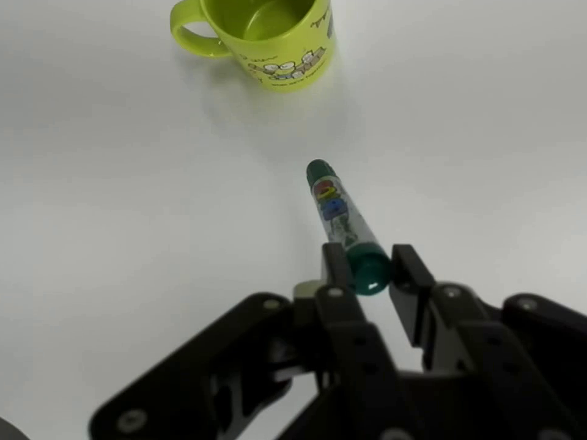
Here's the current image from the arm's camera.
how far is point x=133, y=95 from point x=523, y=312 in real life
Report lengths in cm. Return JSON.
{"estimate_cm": 38.6}
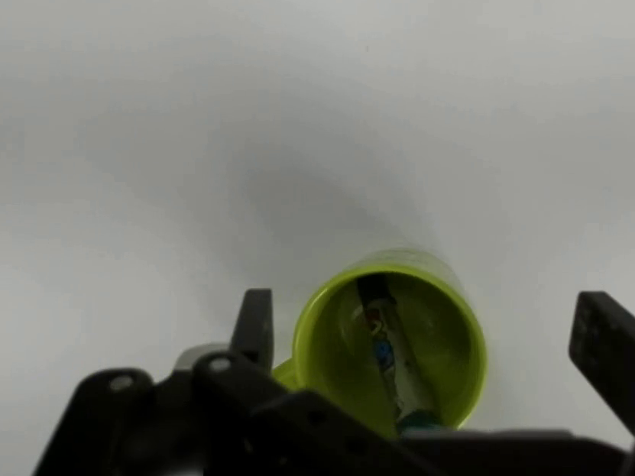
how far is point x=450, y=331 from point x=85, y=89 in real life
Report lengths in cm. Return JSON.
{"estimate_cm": 28.1}
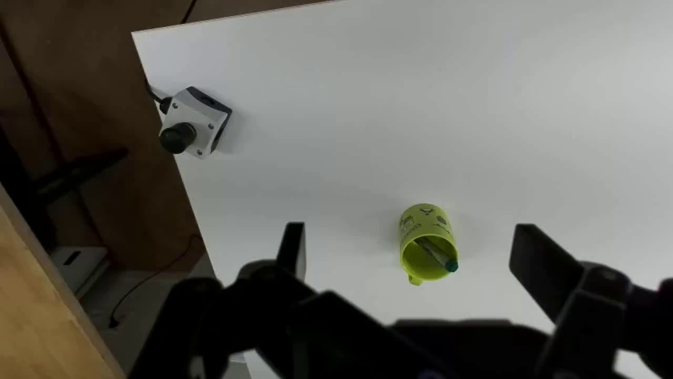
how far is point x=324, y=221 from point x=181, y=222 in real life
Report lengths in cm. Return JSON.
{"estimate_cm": 140.8}
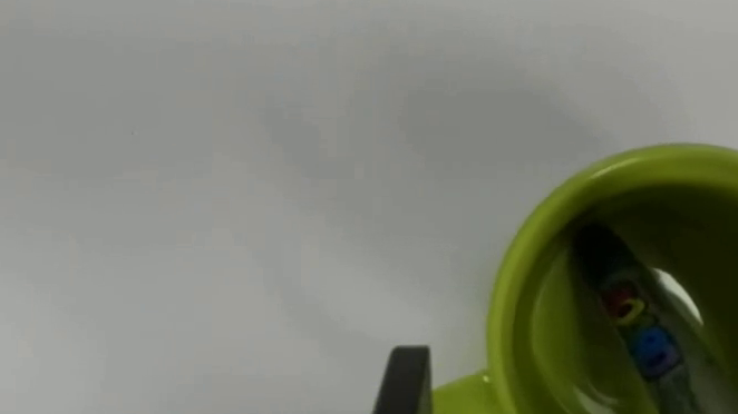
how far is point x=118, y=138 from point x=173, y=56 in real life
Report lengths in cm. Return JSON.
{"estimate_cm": 3.5}
